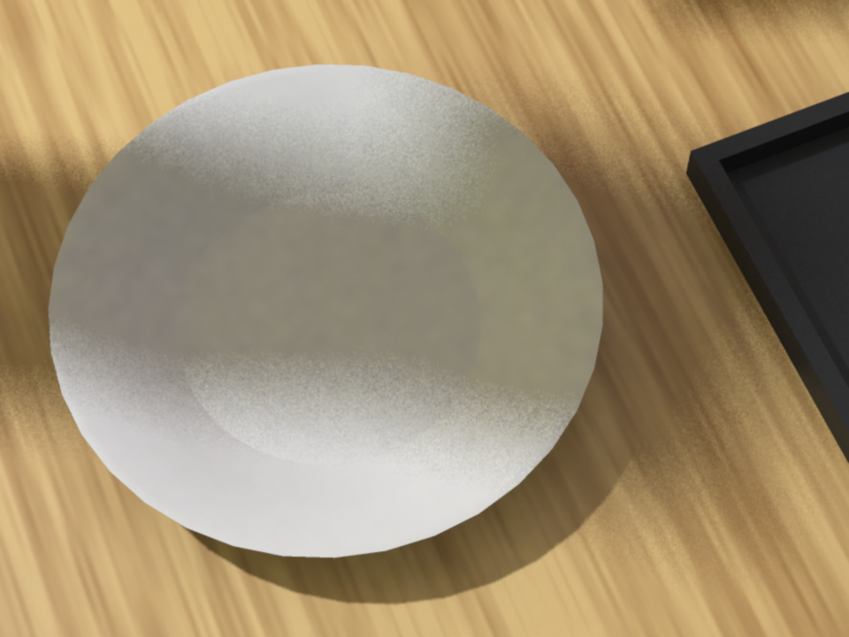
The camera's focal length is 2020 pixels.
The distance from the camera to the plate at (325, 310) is 61.7 cm.
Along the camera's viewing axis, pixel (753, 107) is 65.4 cm out.
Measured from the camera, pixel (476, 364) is 60.8 cm away.
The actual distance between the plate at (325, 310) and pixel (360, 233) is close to 2.9 cm.
